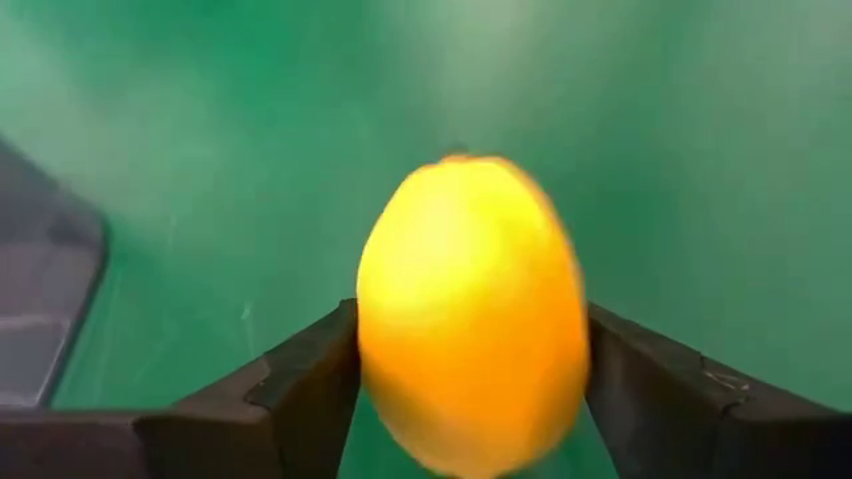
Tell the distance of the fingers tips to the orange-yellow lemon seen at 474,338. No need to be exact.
1 inch.

